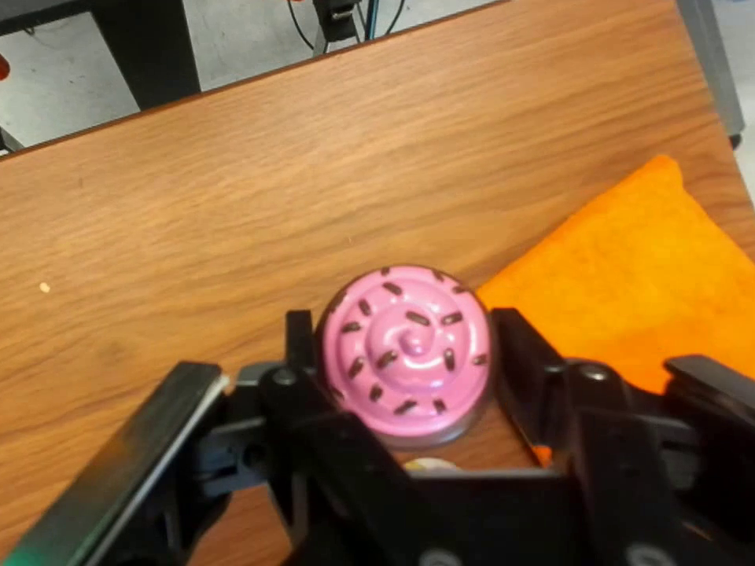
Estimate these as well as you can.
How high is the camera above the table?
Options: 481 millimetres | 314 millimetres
314 millimetres
